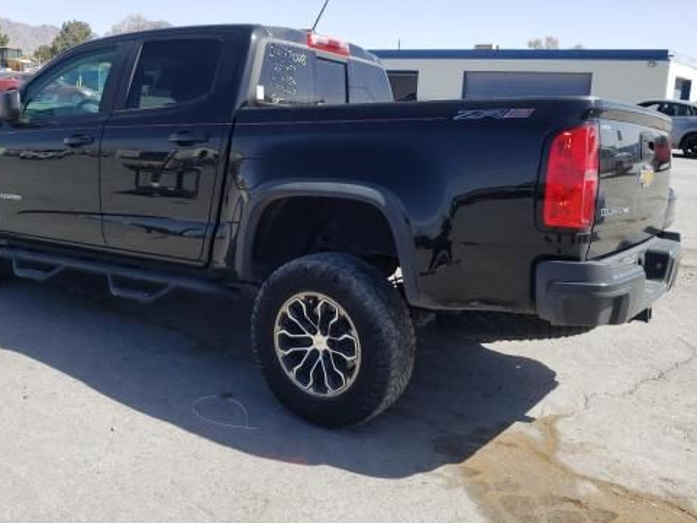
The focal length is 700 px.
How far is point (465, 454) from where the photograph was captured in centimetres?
336

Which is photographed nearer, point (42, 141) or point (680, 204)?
point (42, 141)

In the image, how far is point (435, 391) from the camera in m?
4.06

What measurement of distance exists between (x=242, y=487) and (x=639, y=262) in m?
2.15

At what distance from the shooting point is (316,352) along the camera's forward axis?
11.5 ft

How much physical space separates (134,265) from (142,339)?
20.4 inches

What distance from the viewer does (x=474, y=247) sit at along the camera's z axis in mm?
3067

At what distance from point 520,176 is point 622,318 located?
2.52 feet

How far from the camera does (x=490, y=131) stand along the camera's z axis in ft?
9.78

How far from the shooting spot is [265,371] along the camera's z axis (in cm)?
364

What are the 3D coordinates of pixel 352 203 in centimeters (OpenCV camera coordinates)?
(2, -30, 358)

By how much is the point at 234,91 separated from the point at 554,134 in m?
1.81

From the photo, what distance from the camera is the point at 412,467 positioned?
322 centimetres

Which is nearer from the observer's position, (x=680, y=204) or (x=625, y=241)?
(x=625, y=241)

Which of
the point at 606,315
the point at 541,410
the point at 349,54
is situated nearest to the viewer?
the point at 606,315

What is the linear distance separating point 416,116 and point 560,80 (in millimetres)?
33379

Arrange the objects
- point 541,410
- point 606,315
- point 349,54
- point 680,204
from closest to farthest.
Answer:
1. point 606,315
2. point 541,410
3. point 349,54
4. point 680,204

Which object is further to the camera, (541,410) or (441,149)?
(541,410)

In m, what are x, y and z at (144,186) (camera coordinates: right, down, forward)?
(-1.21, -0.45, 4.09)

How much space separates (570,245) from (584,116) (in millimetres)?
528

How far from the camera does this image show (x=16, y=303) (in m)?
5.11

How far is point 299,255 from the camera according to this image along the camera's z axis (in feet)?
13.2

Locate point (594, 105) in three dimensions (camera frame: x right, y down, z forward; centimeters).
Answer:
(101, -64, 292)
